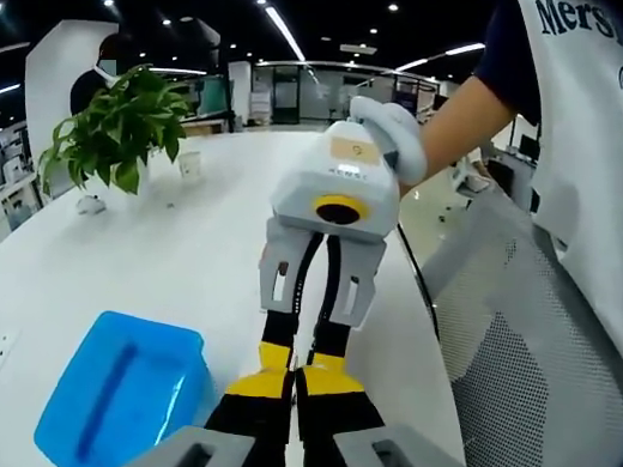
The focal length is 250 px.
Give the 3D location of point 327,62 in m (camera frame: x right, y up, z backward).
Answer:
(0.484, 4.286, -5.288)

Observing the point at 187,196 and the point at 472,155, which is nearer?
the point at 187,196

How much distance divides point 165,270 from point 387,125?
342 mm

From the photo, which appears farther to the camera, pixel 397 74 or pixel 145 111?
pixel 397 74

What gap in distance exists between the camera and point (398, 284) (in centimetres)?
32.9

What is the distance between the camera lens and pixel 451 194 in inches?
121.91

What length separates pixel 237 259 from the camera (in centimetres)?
35.9

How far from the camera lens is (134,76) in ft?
1.217

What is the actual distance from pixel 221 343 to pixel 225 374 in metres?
0.038

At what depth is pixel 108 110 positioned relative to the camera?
13.69 inches

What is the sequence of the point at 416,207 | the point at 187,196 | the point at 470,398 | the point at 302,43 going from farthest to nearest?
the point at 302,43
the point at 416,207
the point at 187,196
the point at 470,398

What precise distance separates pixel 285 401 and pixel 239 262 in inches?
11.48

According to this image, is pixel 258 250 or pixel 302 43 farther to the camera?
pixel 302 43

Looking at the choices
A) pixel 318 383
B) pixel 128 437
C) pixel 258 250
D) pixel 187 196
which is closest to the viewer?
pixel 318 383

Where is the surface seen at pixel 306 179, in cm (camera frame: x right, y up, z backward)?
(-0.2, 2.6, -11.9)

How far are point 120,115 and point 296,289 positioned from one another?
1.505 ft

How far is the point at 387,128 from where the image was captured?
131mm

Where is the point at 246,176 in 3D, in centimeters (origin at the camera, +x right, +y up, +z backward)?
(-18.5, 16.6, -69.8)

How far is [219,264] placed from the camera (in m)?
0.348

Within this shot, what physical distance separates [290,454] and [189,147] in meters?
1.332

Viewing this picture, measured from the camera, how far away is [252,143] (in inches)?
47.06

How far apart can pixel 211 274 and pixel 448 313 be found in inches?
12.87

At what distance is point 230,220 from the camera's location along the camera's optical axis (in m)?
0.463
